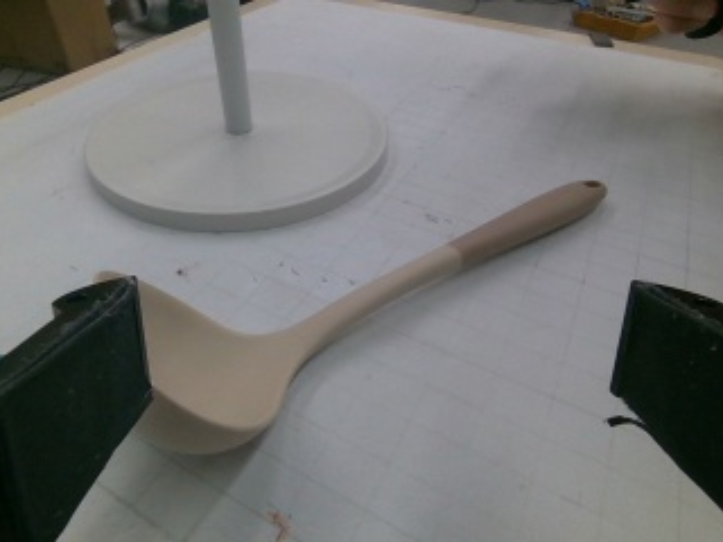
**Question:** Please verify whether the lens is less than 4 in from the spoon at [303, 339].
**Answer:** No

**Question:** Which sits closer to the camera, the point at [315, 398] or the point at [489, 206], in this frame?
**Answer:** It's the point at [315, 398].

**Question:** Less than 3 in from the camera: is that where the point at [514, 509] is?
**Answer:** No

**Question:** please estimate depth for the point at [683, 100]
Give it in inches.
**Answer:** Depth: 18 in.

